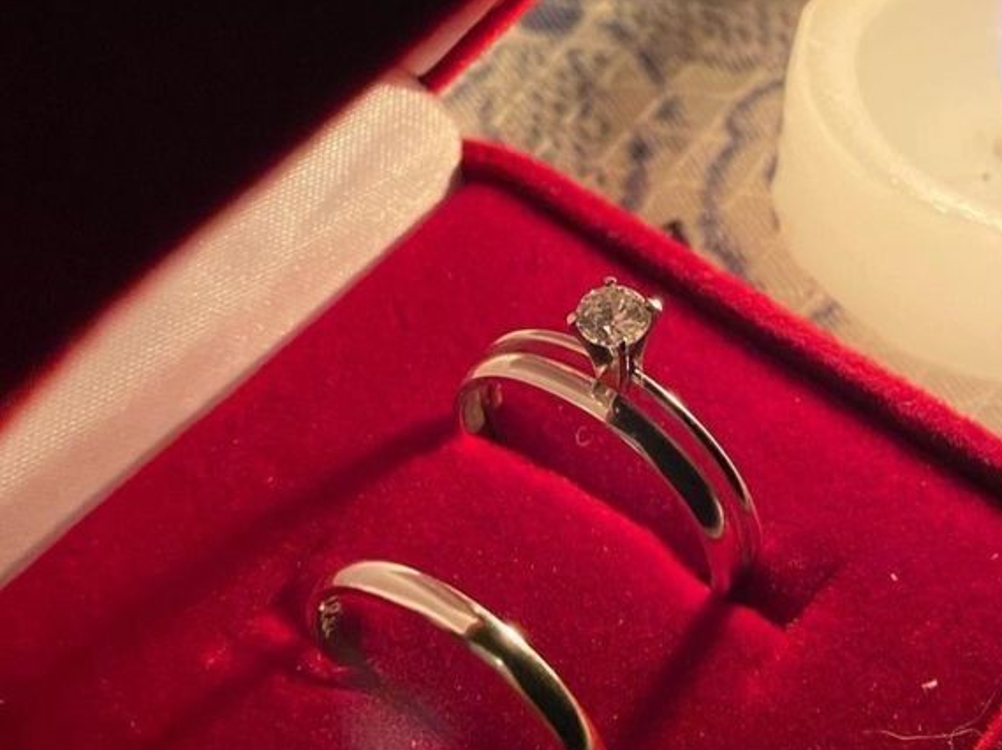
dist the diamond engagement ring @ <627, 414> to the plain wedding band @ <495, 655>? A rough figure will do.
2 cm
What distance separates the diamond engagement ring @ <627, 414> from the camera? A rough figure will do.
15 cm
